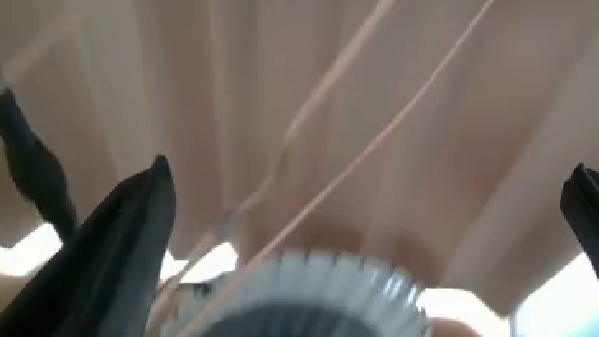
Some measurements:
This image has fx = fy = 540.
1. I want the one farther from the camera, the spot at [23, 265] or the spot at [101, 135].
spot at [23, 265]
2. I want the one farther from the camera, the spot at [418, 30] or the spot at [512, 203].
spot at [512, 203]
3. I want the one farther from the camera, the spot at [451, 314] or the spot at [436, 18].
spot at [451, 314]
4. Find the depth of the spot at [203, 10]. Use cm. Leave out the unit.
56.8
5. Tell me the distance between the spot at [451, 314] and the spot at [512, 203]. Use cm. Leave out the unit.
38.8
